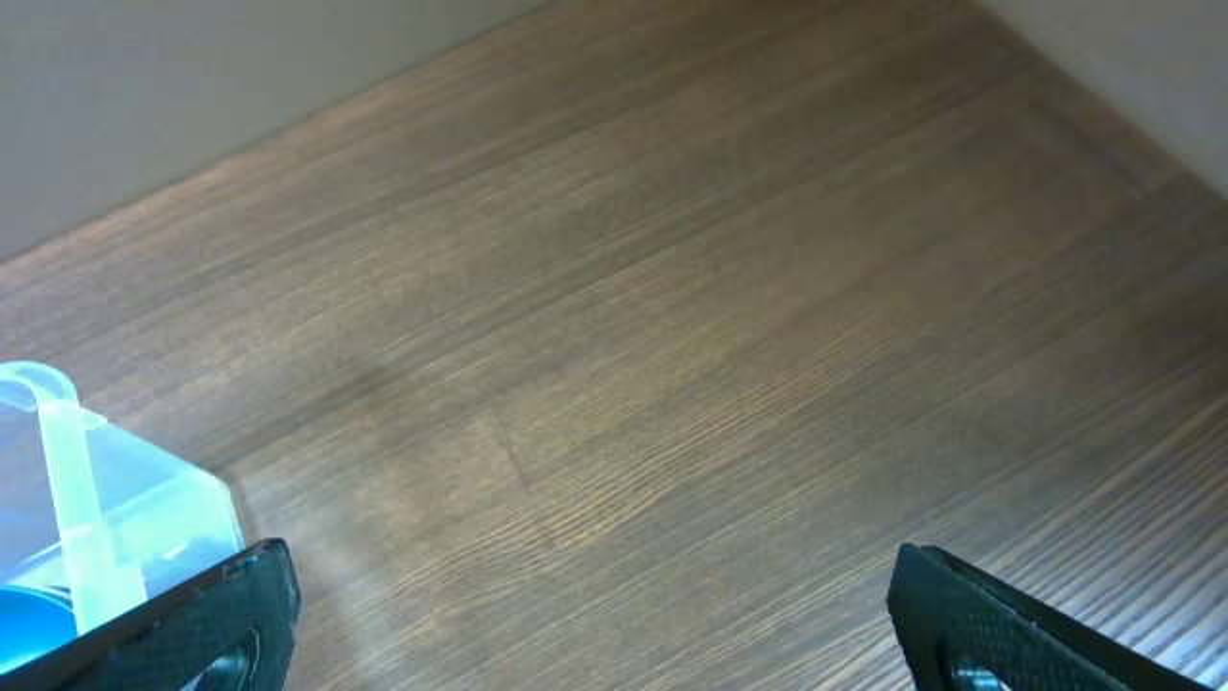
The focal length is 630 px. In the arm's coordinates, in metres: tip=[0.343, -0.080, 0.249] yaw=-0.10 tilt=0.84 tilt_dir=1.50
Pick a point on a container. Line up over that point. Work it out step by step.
Container: at (104, 553)
Where the gripper would land: (626, 602)
Gap right in the picture: about -0.191 m
Gap up in the picture: about 0.013 m
Picture right, in the arm's axes = (cos(yaw), sin(yaw)) = (cos(-0.10), sin(-0.10)) = (0.995, -0.100)
Picture up, in the arm's axes = (-sin(yaw), cos(yaw)) = (0.100, 0.995)
Move = gap right * picture right + gap up * picture up = -0.191 * (0.995, -0.100) + 0.013 * (0.100, 0.995) = (-0.189, 0.032) m
Target = tip + move = (0.343, -0.080) + (-0.189, 0.032) = (0.154, -0.048) m
Length of the move = sqrt((-0.189)^2 + 0.032^2) = 0.192 m
Lined up before moving (within 0.02 m)? 0.192 >= 0.02, so no
